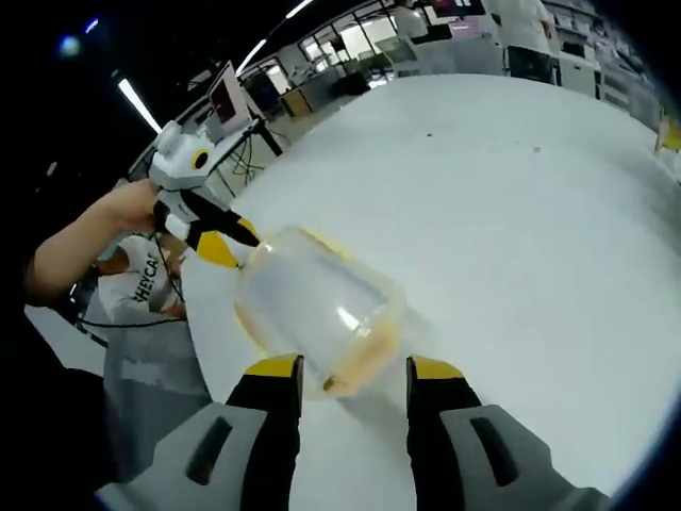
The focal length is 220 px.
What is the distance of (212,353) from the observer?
11.52 inches

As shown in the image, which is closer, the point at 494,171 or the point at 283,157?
the point at 494,171

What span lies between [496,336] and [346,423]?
154 millimetres

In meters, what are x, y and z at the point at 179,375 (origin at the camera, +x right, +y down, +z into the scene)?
(-0.298, 0.203, 0.274)

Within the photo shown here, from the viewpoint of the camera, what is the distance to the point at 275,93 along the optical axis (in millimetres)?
4234

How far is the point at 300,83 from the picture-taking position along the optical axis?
3.949 meters

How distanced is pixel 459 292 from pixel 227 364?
12.37 inches

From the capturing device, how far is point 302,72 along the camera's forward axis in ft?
12.769

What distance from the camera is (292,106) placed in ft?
13.079

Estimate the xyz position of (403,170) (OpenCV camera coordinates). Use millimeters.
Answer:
(88, -143, 337)

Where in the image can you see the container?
(319, 314)

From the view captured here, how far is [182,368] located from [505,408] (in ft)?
1.533

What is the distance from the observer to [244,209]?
53.7 centimetres

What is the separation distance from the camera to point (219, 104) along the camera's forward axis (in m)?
0.619

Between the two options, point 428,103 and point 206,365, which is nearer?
point 206,365

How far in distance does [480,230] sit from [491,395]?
0.559ft

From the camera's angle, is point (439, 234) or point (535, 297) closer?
point (535, 297)

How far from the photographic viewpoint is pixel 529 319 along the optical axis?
0.147 meters
